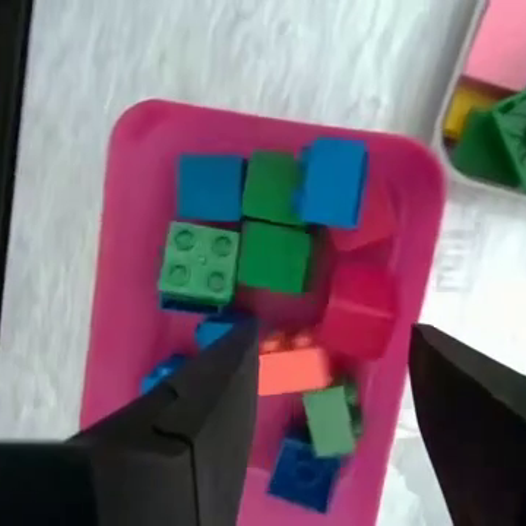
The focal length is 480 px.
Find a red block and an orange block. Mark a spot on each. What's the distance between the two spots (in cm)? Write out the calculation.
Red block: pixel (357, 326), depth ≈ 20.4 cm
Orange block: pixel (295, 371), depth ≈ 21.1 cm
Gap across the image ≈ 3.3 cm
Depth gap = 21.1 − 20.4 = 0.7 cm
Distance = √(gap across the image² + depth gap²) = √(3.3² + 0.7²) = 3.4 cm
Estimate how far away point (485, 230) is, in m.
0.226
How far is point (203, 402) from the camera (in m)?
0.068
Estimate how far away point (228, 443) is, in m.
0.075
